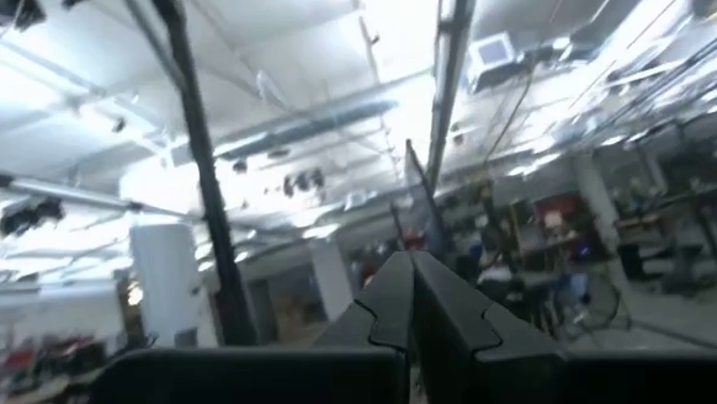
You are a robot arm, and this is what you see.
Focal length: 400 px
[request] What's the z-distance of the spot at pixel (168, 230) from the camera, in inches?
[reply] I'd say 160.7 in.
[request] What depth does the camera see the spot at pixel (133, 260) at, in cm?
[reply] 384.1 cm, roughly.
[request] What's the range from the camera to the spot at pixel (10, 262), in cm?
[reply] Close to 440.0 cm.
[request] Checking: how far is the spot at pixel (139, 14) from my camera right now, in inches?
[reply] 85.1 in from the camera.
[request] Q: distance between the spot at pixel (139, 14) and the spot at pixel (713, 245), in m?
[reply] My estimate is 4.888 m.
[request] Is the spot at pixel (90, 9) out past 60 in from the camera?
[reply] Yes
